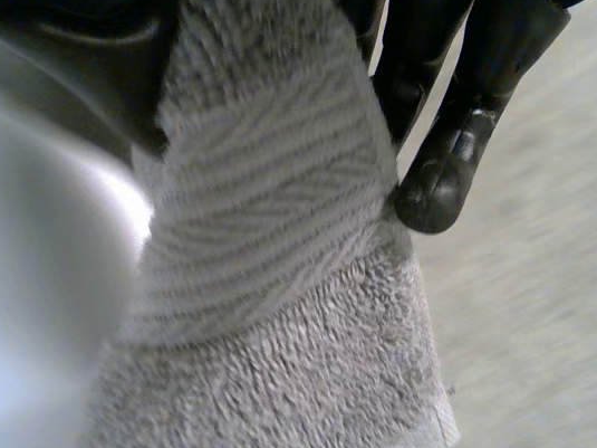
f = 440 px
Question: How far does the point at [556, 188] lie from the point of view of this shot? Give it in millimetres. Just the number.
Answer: 520

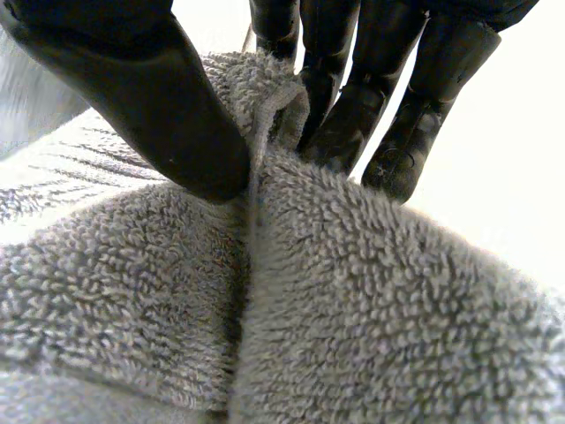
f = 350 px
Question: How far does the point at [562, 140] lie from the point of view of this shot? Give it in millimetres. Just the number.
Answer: 525

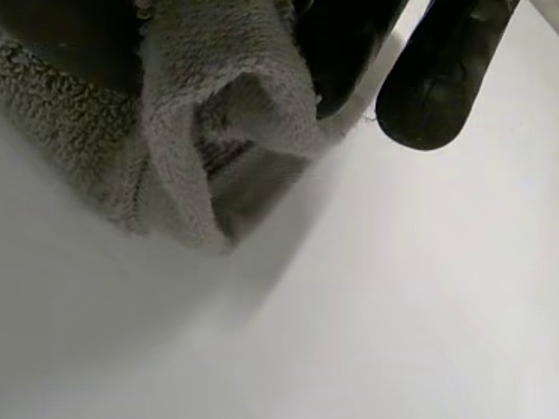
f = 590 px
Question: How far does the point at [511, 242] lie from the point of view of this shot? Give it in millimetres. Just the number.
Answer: 291

